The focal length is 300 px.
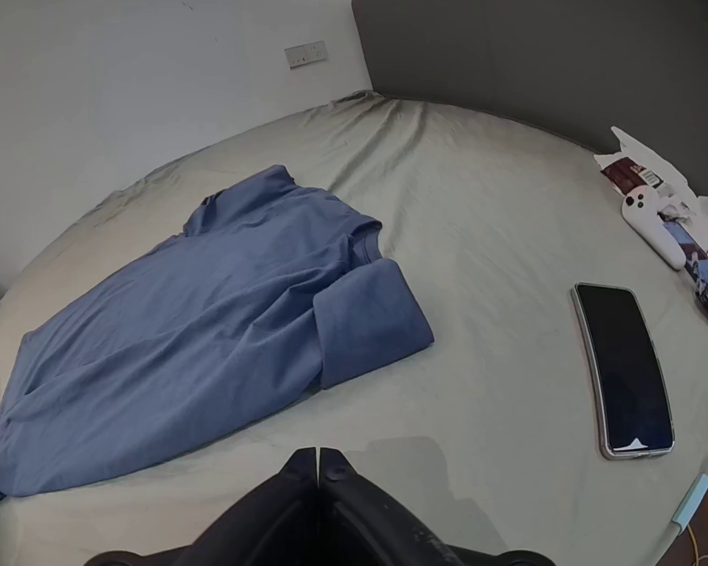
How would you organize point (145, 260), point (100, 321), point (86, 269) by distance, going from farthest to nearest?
1. point (86, 269)
2. point (145, 260)
3. point (100, 321)

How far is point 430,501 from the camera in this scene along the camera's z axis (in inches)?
5.32

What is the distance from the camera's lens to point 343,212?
1.172 feet

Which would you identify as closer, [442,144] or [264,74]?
[442,144]

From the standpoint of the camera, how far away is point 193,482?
6.03 inches

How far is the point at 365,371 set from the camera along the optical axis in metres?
0.206

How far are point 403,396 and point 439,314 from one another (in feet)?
0.260

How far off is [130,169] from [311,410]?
133.5 centimetres

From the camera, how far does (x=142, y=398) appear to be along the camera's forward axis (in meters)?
0.210

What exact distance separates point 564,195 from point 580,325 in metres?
0.242

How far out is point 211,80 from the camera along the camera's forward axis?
93.4cm

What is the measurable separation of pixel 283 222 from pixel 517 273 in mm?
286

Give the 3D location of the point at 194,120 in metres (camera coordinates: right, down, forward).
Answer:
(-0.630, -0.698, 0.997)

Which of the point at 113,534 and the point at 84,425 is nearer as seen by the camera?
the point at 113,534

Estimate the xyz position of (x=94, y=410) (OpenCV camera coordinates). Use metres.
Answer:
(-0.267, 0.124, 0.204)

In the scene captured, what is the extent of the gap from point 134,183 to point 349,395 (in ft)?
4.365

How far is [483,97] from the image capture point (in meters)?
0.670

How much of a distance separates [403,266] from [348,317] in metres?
0.106

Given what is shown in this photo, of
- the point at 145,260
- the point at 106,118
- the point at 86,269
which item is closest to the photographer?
the point at 145,260

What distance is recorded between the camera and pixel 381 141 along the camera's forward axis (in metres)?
0.582

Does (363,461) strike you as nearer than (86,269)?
Yes

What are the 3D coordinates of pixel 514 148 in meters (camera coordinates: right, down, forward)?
(0.309, -0.265, 0.487)

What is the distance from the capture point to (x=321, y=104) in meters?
1.181
